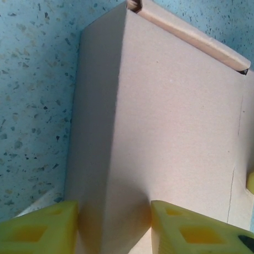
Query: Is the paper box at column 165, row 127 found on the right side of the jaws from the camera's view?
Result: yes
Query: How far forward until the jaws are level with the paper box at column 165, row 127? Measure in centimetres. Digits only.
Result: 1.8
